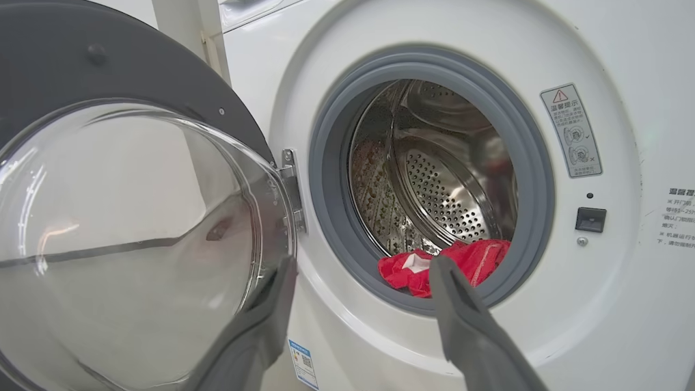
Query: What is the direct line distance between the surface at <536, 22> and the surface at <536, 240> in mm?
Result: 194mm.
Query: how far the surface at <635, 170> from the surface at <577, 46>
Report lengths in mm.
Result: 106mm.
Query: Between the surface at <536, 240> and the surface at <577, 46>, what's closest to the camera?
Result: The surface at <577, 46>.
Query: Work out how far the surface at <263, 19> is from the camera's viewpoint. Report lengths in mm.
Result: 458mm.
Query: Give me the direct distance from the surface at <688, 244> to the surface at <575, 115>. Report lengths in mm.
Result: 128mm.
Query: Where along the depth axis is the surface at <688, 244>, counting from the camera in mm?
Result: 237mm.
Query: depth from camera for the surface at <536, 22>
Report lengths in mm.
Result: 272mm.
